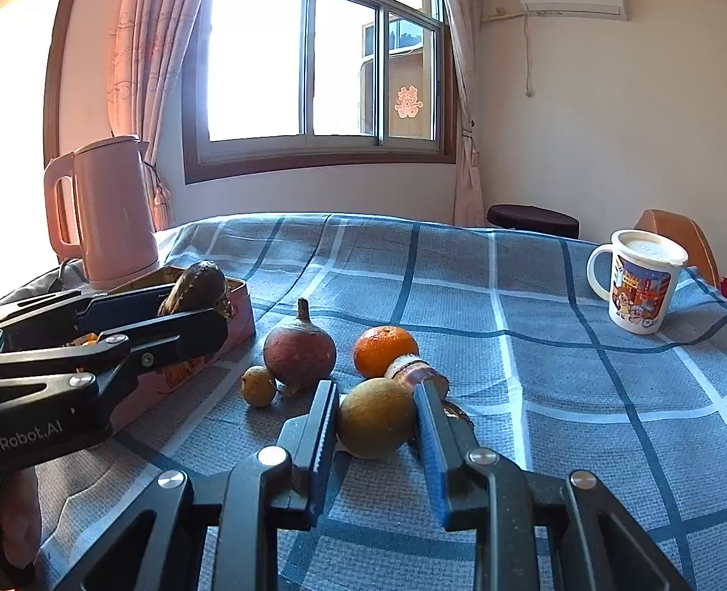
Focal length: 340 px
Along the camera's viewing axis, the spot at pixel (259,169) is 51.1 inches out.
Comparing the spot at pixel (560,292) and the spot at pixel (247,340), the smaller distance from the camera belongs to the spot at pixel (247,340).
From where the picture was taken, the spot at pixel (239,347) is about 11.2 inches away.
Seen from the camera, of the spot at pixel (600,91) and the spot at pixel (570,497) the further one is the spot at pixel (600,91).
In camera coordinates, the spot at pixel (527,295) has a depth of 14.6 inches.
